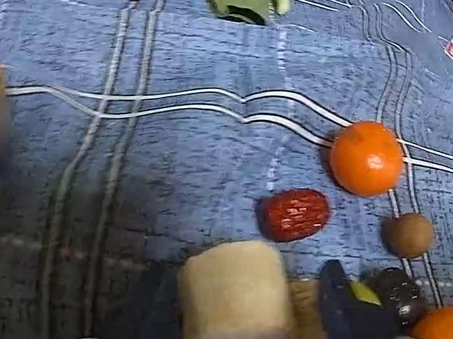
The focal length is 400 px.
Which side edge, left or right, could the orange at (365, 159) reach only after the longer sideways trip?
left
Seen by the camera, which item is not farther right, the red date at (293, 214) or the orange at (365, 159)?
the red date
